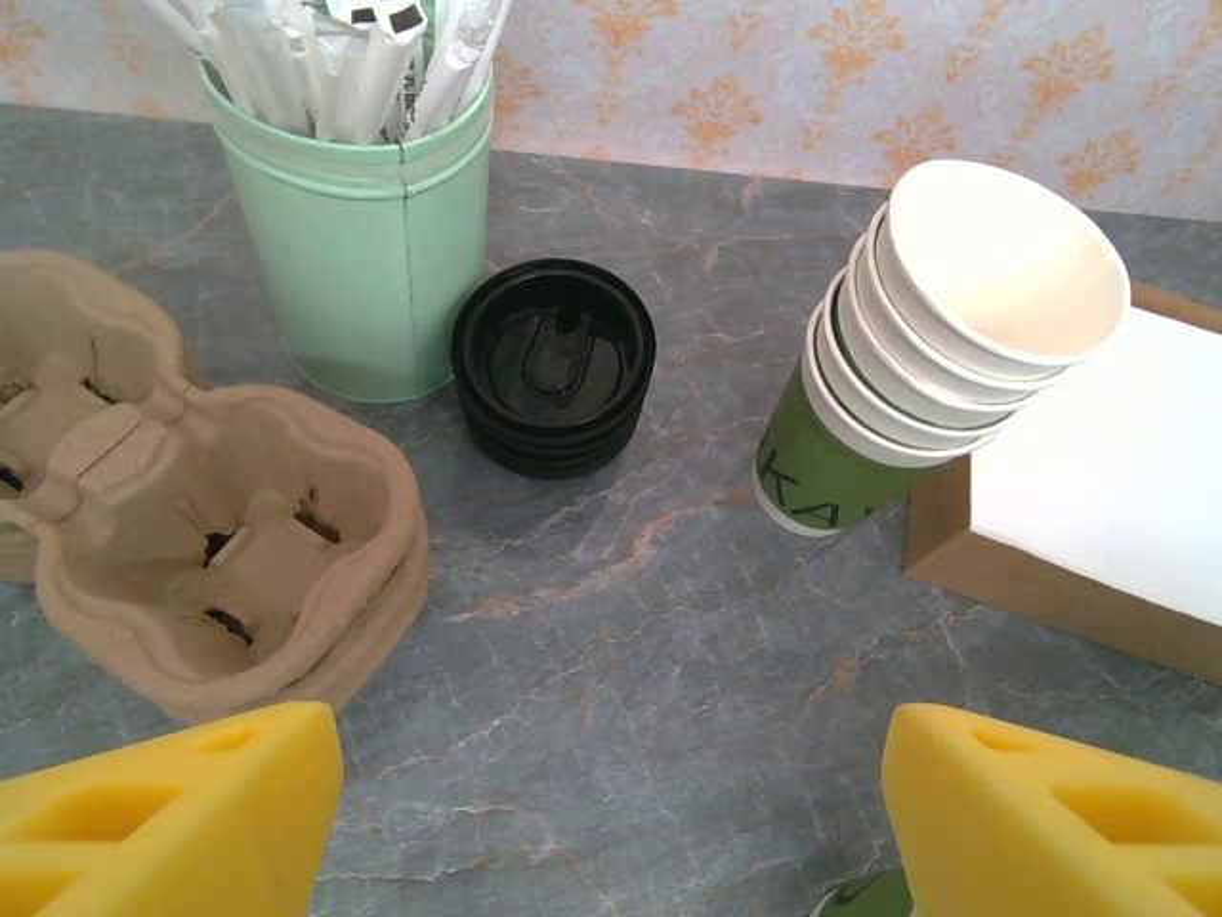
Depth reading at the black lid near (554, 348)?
353 mm
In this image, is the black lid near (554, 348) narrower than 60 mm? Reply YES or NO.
NO
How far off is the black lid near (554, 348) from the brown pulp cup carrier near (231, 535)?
159 mm
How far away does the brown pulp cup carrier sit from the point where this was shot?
284 mm
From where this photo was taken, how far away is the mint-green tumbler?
286 mm
